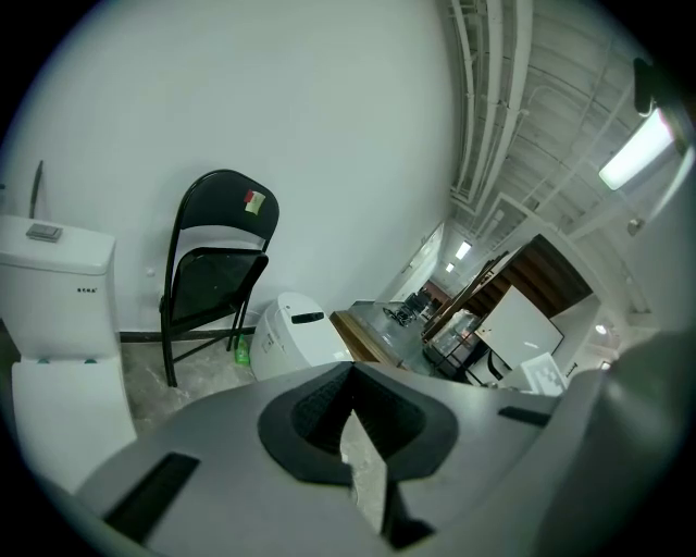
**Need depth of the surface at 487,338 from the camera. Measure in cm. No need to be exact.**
That's 179 centimeters.

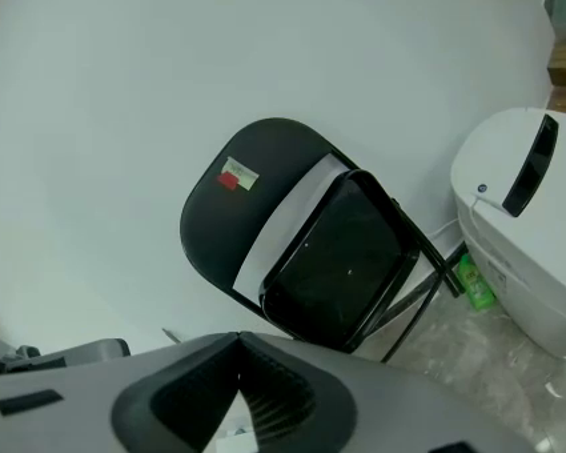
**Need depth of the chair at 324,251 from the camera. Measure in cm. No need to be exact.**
That's 50 centimeters.

